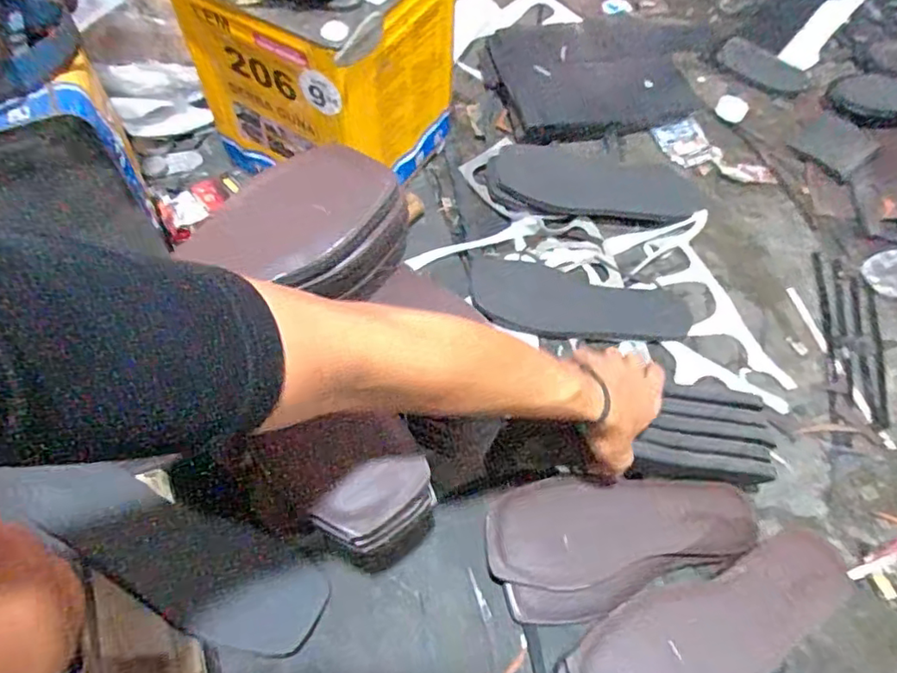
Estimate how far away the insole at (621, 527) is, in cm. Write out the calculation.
Opposite edges: (486, 534), (756, 534)
Physical size ≈ 25.4 cm
Size in the image = 756 - 486 = 270 px
Focal length ≈ 590 px
Distance from the camera = focal length · physical size / size in the image = 590 · 25.4 / 270 = 55.5 cm
